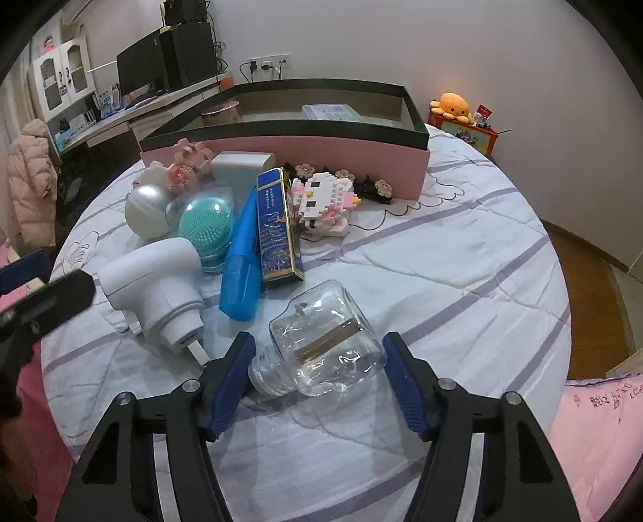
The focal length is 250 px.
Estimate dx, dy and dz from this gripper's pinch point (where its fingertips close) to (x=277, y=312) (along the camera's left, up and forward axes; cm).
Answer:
(2.2, 1.7, 0.0)

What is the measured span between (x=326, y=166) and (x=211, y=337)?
14.7cm

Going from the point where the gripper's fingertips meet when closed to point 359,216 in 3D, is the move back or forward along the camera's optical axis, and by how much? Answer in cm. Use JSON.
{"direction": "forward", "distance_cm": 4.4}

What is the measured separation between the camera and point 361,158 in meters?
0.169

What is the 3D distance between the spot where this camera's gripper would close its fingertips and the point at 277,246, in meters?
0.058

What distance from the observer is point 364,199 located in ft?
0.610

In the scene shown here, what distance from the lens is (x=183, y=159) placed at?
158 mm

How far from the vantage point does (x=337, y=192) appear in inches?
6.06

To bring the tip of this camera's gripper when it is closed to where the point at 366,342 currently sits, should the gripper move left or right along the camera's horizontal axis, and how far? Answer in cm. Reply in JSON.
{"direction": "right", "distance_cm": 1.9}

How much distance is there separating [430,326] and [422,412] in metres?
0.062

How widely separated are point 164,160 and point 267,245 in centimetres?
17.4

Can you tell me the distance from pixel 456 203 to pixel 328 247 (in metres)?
0.124

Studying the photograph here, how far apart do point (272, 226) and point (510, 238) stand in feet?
0.614

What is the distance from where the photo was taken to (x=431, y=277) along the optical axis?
138 millimetres

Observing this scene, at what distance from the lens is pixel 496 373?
9.8cm

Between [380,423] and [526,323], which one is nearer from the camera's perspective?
[380,423]

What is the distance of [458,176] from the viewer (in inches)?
8.29

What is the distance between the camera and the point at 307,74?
973 millimetres

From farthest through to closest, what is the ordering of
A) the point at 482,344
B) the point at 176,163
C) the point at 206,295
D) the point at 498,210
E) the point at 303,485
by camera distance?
the point at 498,210
the point at 176,163
the point at 206,295
the point at 482,344
the point at 303,485

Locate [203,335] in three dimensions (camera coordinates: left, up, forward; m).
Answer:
(0.061, -0.032, 0.121)

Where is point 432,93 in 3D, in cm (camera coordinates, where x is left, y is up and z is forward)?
(-58.3, 91.5, 89.5)

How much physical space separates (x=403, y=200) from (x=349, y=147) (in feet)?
0.199

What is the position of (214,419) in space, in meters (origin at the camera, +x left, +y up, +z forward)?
(0.032, -0.045, 0.063)

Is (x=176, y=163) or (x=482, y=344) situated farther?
(x=176, y=163)

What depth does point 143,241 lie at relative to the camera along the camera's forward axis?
0.169 m

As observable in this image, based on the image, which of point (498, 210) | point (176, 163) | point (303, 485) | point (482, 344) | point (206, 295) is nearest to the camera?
point (303, 485)
